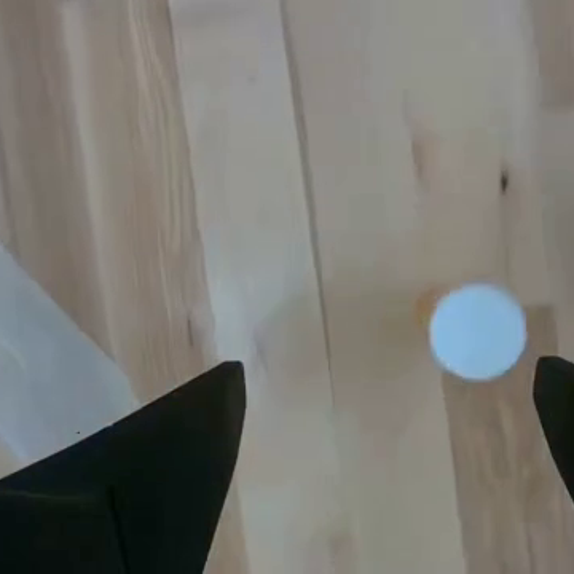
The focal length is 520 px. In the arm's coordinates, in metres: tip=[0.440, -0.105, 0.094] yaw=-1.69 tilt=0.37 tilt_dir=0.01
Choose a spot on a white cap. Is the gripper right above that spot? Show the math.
White cap: at (479, 321)
Spot straight below the gripper: (378, 345)
Gap right in the image: about 0.026 m
Gap up in the image: about 0.012 m
Image right, in the arm's axes = (cos(yaw), sin(yaw)) = (cos(-1.69), sin(-1.69)) = (-0.119, -0.993)
Image up, in the arm's axes = (-sin(yaw), cos(yaw)) = (0.993, -0.119)
Move = gap right * image right + gap up * image up = 0.026 * (-0.119, -0.993) + 0.012 * (0.993, -0.119) = (0.009, -0.027) m
Goal = tip + move = (0.440, -0.105) + (0.009, -0.027) = (0.449, -0.132) m
Distance to move = sqrt(0.009^2 + (-0.027)^2) = 0.028 m
Lined up (within 0.02 m)? 0.028 >= 0.02, so no
